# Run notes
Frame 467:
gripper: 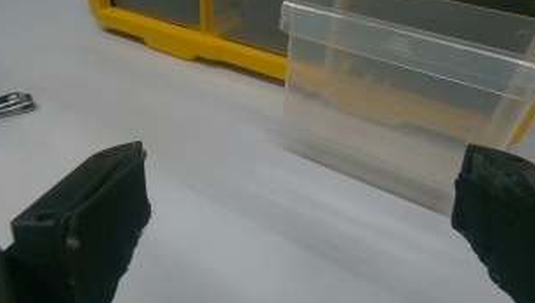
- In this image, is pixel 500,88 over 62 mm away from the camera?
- Yes.
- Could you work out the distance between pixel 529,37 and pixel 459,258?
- Just about 122 mm.
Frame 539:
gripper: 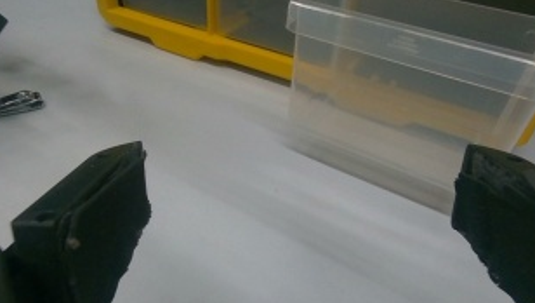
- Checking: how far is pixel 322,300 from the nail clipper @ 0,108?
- The distance is about 251 mm.
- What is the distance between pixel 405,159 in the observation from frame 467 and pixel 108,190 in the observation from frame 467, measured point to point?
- 169 mm or so.
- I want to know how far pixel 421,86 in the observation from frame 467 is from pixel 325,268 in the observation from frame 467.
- 98 mm
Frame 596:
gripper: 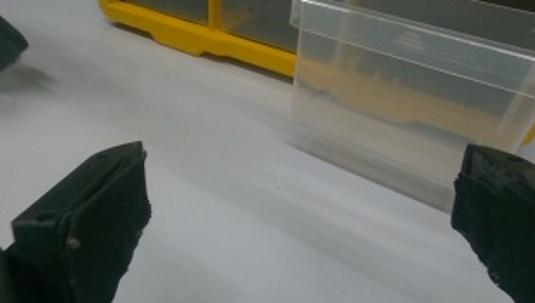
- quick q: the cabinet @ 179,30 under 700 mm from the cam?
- Yes.
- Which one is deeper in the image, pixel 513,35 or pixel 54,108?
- I think pixel 54,108.
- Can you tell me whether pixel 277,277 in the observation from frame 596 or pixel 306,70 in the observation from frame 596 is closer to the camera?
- The nearer one is pixel 277,277 in the observation from frame 596.
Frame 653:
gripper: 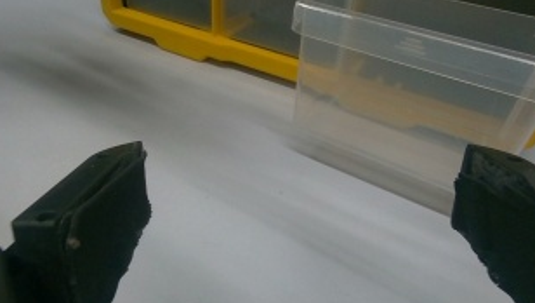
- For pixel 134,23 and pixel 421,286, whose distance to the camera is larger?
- Pixel 134,23 sits farther back.
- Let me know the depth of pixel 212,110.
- Its depth is about 287 mm.
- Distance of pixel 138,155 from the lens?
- Close to 85 mm.
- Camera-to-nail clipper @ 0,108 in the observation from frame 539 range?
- Roughly 262 mm.
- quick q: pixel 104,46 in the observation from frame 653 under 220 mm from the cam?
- No.
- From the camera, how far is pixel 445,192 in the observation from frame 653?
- It's about 206 mm away.
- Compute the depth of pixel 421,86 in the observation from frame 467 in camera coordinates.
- Maybe 175 mm.
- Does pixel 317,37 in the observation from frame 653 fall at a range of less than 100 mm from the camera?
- No.
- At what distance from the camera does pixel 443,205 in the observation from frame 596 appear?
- Maybe 218 mm.
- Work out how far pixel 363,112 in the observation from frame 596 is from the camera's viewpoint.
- Pixel 363,112 in the observation from frame 596 sits about 202 mm away.
